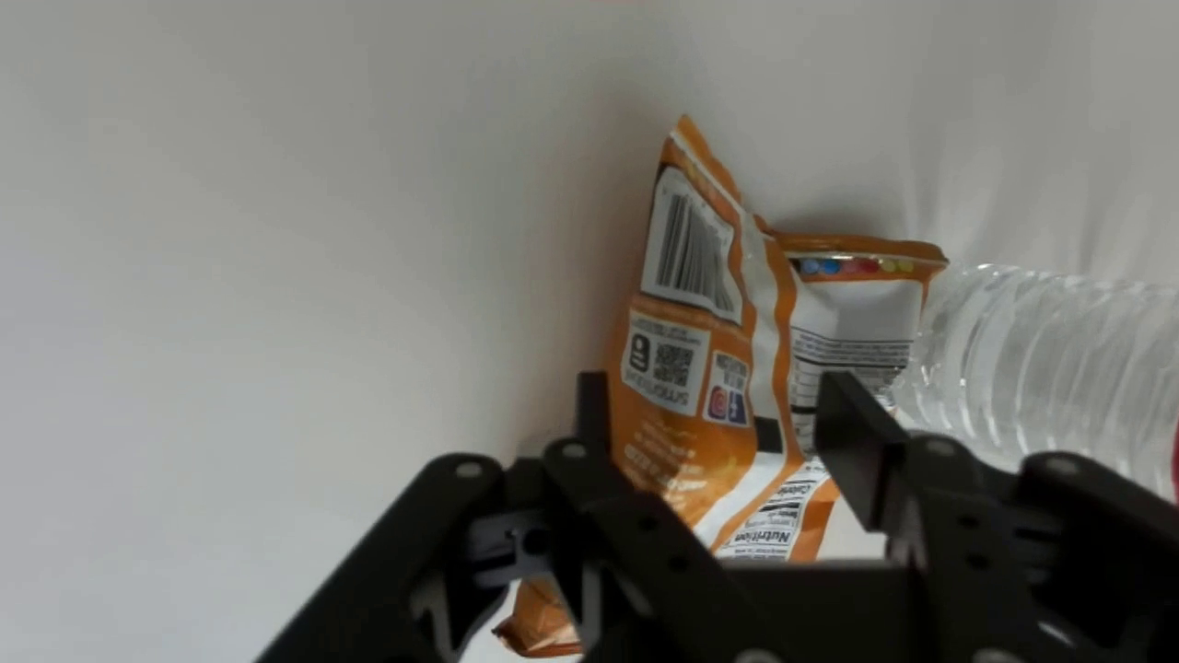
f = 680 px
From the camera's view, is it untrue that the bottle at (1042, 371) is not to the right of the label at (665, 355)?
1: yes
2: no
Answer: 1
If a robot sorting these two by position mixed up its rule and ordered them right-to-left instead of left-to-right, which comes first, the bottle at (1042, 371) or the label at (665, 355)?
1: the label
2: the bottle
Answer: 2
